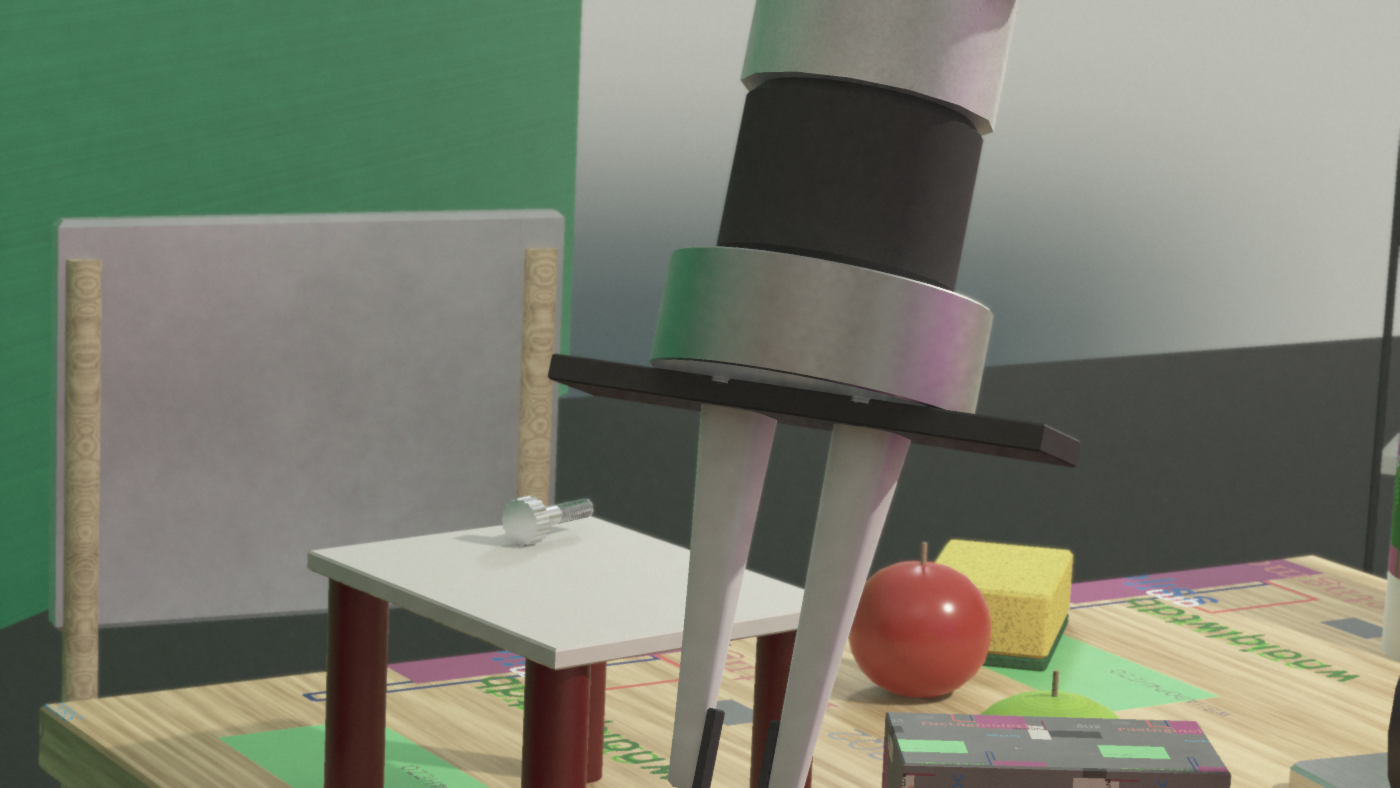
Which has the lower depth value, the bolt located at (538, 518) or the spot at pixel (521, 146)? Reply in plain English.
I'd say the bolt located at (538, 518).
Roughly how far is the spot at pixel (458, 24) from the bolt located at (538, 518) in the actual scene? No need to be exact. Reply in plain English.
It's about 4.5m.
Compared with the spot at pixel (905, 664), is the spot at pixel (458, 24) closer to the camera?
No
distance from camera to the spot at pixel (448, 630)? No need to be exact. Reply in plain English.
4.8m or so.
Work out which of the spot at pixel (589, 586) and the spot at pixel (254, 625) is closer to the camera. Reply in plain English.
The spot at pixel (589, 586) is nearer the lens.
